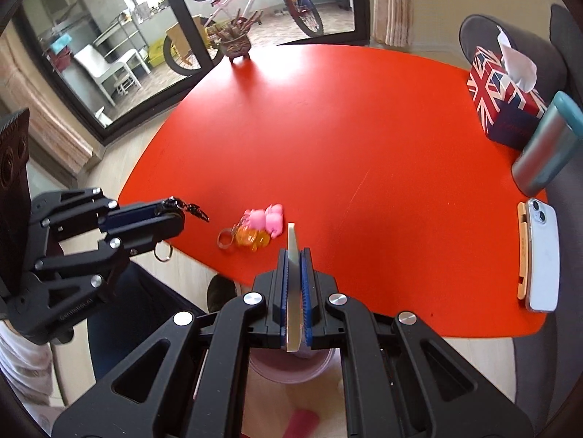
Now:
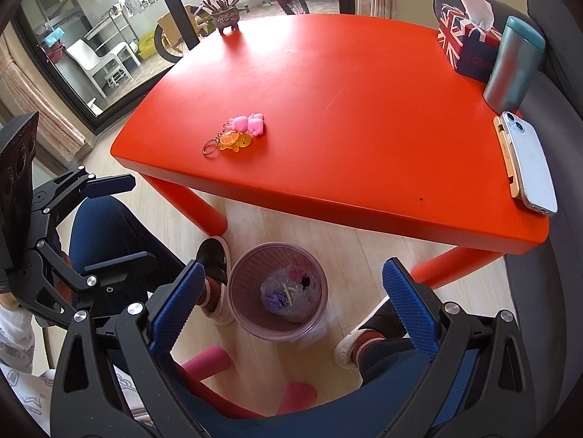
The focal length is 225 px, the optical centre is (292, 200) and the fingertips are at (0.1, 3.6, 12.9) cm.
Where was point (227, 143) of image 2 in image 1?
[244, 240]
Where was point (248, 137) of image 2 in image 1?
[266, 236]
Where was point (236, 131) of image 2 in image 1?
[254, 228]
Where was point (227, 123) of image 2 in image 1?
[243, 217]
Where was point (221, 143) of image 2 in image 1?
[238, 238]
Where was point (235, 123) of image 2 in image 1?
[252, 219]
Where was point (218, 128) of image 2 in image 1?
[232, 212]
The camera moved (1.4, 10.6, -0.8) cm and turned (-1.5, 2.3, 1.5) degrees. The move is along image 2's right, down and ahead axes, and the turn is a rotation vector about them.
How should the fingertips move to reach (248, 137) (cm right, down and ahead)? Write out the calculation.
Match in image 1: (266, 236)
Lens distortion: small
Without the rotation = (266, 236) rotated by (1.5, -2.3, -1.5) degrees = (258, 231)
Shift in y = 231 − 137 = 94 px
Pixels from centre = 231 − 200 = 31 px
Depth = (focal length × move down − pixels from centre × move ahead) ÷ shift = (225 × 10.6 − 31 × (-0.8)) ÷ 94 = (2385 − (-24.8)) ÷ 94 = 2409.8 ÷ 94 = 25.6 cm
Right of the camera ≈ -5.1 cm
Down from the camera ≈ -7.4 cm
Offset = (right, down, depth) − fingertips = (-5.1, -7.4, 25.6) − (0.1, 3.6, 12.9) = (-5.2, -11.0, 12.7) cm
Between the fingers? no
